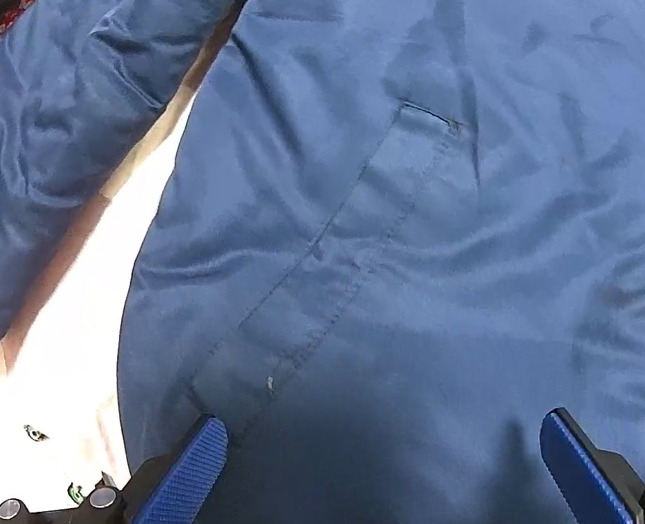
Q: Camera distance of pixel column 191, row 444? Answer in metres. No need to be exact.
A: around 0.09 metres
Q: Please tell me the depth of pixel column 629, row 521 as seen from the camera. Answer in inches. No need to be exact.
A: around 2 inches
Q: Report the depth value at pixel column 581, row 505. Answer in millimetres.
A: around 67 millimetres
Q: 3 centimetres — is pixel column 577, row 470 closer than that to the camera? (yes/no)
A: no
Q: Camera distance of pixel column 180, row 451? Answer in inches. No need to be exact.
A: around 3 inches
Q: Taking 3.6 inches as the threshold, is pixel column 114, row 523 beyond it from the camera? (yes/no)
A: no
